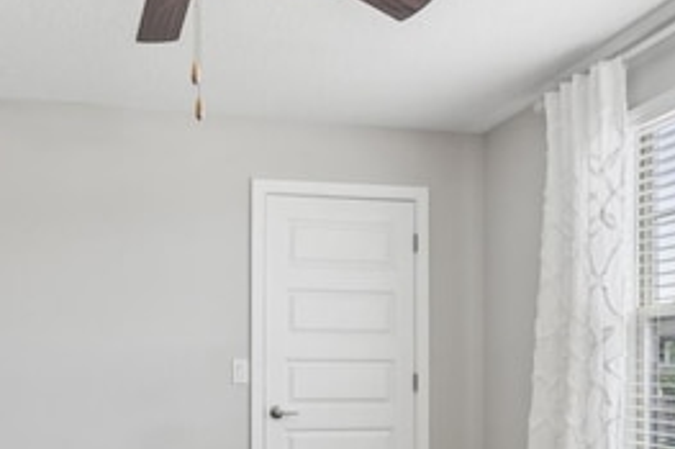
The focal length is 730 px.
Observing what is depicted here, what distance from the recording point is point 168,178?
12.5 feet

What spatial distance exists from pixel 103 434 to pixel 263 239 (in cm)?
131

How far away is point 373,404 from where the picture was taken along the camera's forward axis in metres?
3.93

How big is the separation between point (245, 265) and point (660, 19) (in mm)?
2110

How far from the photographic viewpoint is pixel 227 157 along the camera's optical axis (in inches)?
154

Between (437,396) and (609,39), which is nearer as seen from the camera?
(609,39)

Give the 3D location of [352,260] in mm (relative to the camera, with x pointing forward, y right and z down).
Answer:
(4035, 71, 219)

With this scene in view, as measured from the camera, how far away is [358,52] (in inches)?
127

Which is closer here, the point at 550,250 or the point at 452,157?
the point at 550,250

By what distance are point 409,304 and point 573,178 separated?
1.19m

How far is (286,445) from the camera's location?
12.3 ft

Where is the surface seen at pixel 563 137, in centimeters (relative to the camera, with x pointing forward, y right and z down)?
(340, 97, -35)

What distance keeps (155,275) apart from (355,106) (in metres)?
1.34

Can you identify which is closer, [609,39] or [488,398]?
[609,39]

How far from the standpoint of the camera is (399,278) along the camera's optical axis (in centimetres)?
410

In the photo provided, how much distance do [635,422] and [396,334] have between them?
1.37 meters

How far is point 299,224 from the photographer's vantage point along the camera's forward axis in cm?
397

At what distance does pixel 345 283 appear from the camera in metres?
4.00

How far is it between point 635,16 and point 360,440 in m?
2.33

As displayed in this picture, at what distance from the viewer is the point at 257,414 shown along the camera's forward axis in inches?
146

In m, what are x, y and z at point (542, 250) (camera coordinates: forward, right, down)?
(3.42, 0.91, 0.14)
